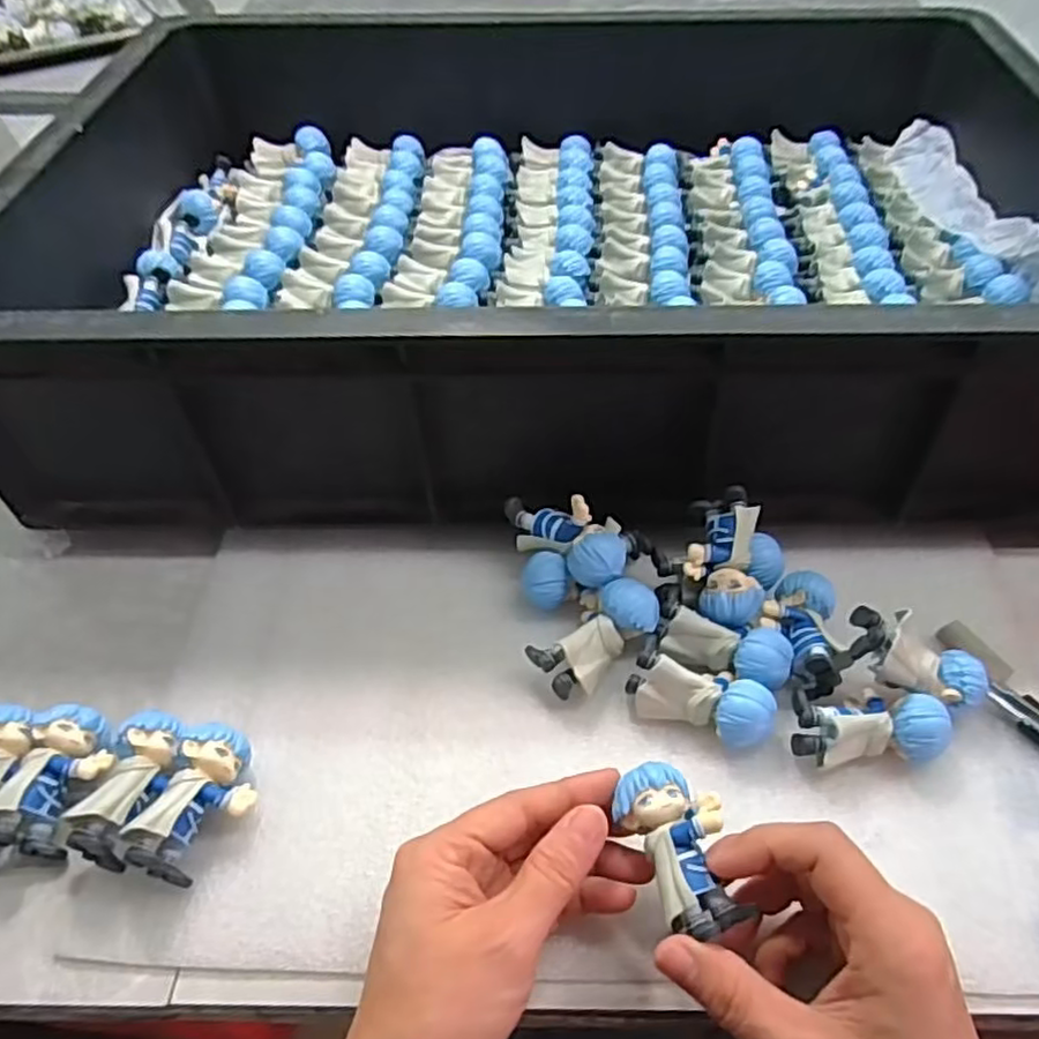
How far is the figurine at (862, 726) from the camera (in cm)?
32.3
